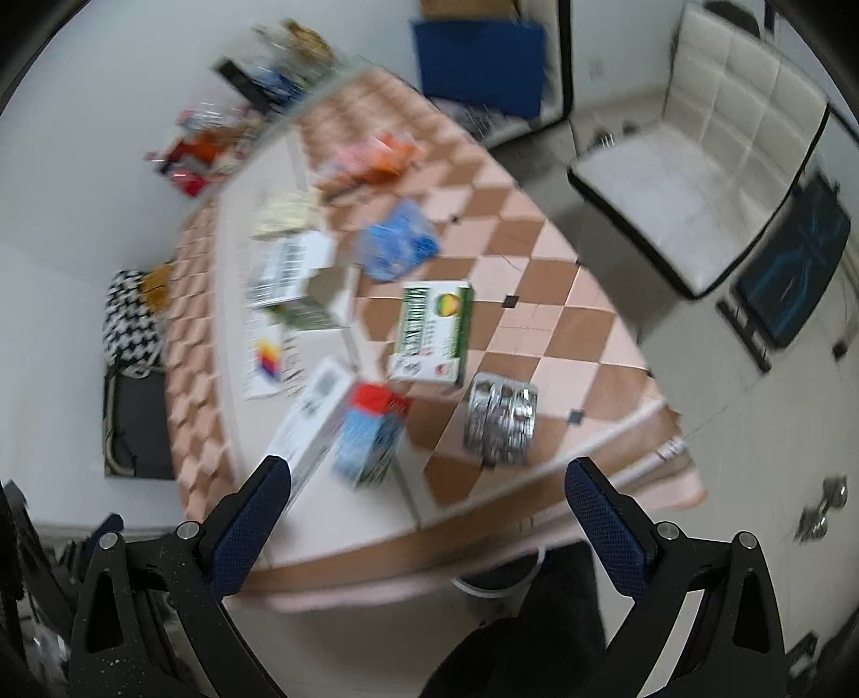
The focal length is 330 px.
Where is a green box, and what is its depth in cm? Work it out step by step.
Location: (432, 333)
Edge pixels: (425, 383), (438, 280)
Size in pixels = √((438 - 425)² + (383 - 280)²) = 104 px
Actual size ≈ 9.8 cm
Distance from the camera = focal length · actual size / size in pixels = 330 · 9.8 / 104 = 31.1 cm
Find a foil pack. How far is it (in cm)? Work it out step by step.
Location: (499, 419)
Edge pixels: (494, 467), (505, 377)
Size in pixels = √((505 - 494)² + (467 - 377)²) = 91 px
Actual size ≈ 7.7 cm
Distance from the camera = focal length · actual size / size in pixels = 330 · 7.7 / 91 = 27.9 cm
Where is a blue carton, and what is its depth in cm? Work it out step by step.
Location: (371, 440)
Edge pixels: (351, 485), (387, 388)
Size in pixels = √((387 - 351)² + (485 - 388)²) = 103 px
Actual size ≈ 8.9 cm
Distance from the camera = focal length · actual size / size in pixels = 330 · 8.9 / 103 = 28.5 cm
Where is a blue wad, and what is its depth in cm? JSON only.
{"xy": [397, 247], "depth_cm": 32.5}
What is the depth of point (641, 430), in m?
0.226
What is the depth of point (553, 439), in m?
0.253
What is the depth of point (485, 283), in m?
0.306
